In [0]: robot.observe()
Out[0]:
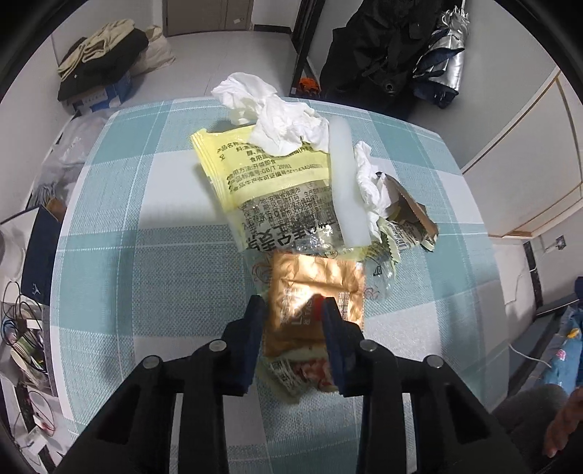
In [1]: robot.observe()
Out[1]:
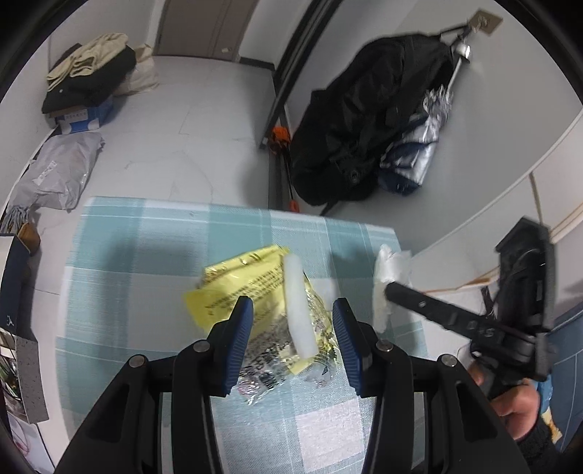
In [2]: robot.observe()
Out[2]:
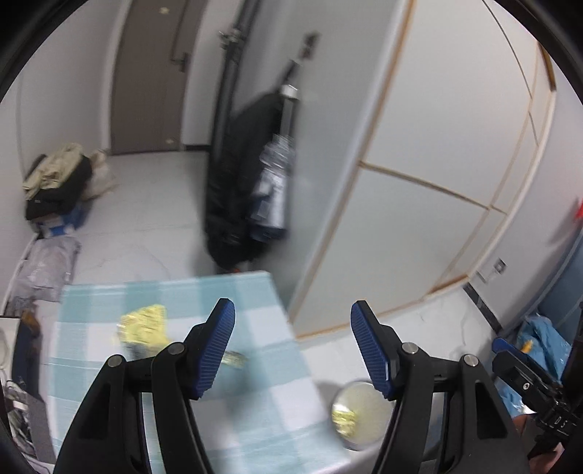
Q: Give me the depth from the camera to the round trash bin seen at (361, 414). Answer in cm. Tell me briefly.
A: It's 54.6 cm away.
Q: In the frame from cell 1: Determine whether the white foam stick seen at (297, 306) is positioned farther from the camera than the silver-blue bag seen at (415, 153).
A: No.
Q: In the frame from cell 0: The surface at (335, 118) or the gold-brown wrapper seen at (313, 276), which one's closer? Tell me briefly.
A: The closer one is the gold-brown wrapper seen at (313, 276).
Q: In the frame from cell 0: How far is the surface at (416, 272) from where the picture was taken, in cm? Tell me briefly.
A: It's 15.9 cm away.
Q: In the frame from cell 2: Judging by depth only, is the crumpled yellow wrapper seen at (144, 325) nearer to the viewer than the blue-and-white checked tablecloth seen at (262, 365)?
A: Yes.
